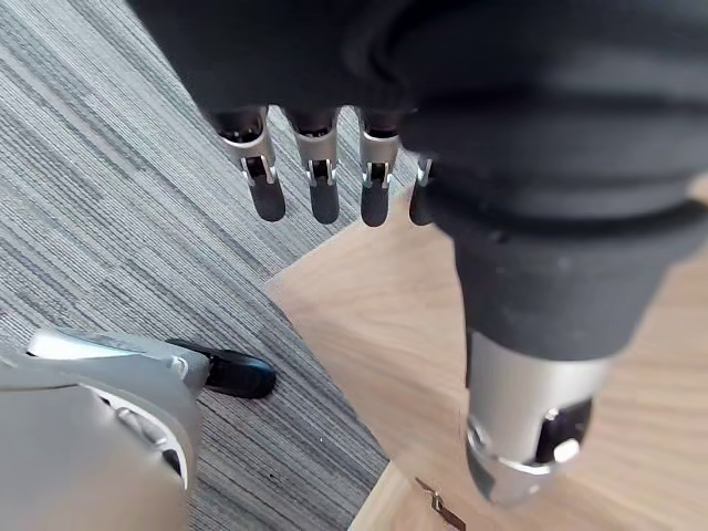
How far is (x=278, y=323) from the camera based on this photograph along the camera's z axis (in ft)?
1.98

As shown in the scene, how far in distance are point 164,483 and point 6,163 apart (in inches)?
22.59

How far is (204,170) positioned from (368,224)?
524 millimetres

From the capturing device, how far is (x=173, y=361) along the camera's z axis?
1.247 feet

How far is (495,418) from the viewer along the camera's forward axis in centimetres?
7.1

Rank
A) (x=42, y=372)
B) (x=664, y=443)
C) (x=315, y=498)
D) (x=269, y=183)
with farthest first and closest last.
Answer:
(x=315, y=498)
(x=42, y=372)
(x=269, y=183)
(x=664, y=443)

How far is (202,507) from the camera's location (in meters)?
0.53

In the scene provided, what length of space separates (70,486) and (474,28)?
198mm

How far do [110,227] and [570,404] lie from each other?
2.090 ft

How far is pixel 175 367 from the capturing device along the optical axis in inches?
14.36

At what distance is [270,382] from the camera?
1.888 ft

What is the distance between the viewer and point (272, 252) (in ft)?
2.02

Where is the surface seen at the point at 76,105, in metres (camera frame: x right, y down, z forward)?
(-0.447, -0.262, 0.519)

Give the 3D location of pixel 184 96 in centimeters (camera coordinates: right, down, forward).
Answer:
(-31.3, -30.8, 58.3)

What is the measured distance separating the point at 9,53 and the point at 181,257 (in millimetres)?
389

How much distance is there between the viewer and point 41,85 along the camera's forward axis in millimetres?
504

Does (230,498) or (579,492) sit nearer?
(579,492)

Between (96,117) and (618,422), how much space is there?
721 millimetres

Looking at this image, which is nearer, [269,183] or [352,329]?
[269,183]

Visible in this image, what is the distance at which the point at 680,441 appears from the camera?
0.11m

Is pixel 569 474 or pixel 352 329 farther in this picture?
pixel 352 329

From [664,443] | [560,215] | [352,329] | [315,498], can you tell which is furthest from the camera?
[315,498]

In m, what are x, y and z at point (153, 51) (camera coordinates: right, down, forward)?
(-0.361, -0.380, 0.572)
